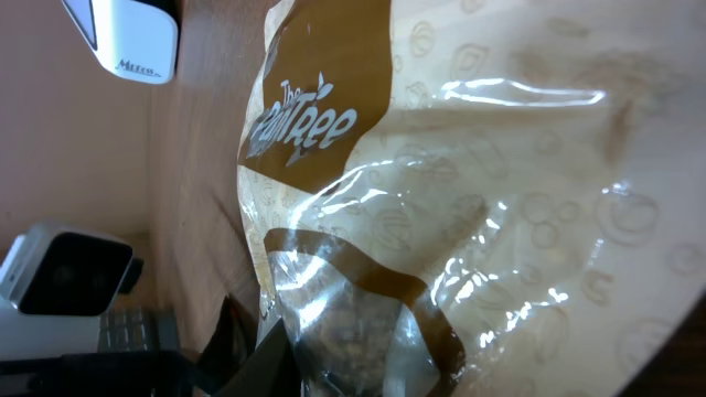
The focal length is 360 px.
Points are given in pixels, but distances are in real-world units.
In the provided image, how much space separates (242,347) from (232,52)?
169 millimetres

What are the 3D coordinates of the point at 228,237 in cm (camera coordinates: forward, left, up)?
(22.4, 7.6, -2.5)

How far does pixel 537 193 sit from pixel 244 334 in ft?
0.67

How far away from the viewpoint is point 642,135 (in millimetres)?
48

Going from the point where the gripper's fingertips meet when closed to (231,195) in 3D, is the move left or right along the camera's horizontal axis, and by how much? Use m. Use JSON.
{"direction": "left", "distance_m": 0.068}

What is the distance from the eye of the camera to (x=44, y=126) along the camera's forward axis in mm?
571

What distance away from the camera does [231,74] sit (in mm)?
185

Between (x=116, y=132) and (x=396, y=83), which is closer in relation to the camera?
(x=396, y=83)

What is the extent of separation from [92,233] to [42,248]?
21 millimetres

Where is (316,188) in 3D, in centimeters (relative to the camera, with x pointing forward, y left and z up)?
(8.3, 0.8, 0.2)

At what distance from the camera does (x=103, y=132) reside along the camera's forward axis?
623 millimetres

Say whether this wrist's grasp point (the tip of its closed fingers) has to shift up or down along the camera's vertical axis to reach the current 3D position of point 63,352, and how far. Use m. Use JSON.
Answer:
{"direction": "down", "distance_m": 0.043}

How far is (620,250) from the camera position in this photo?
0.05 meters

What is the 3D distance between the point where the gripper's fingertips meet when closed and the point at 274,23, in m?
0.11

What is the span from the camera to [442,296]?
2.47 inches

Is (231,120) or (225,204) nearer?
(231,120)

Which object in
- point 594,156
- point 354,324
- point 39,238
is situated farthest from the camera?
point 39,238

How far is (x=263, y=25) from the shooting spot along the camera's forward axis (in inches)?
5.79

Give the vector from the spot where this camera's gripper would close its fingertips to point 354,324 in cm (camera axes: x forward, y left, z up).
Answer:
(-2.3, -0.1, 0.9)

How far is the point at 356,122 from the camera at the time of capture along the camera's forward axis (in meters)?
0.08

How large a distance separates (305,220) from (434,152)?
0.03 m

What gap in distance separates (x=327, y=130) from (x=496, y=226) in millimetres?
46

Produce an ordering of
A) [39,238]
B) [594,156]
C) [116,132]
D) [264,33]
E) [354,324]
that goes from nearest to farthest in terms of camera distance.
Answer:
1. [594,156]
2. [354,324]
3. [264,33]
4. [39,238]
5. [116,132]

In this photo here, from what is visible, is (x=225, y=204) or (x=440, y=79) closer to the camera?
(x=440, y=79)

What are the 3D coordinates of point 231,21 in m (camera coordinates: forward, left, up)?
(0.180, 0.060, 0.089)

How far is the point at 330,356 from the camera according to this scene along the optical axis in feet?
0.25

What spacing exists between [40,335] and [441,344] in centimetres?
20.5
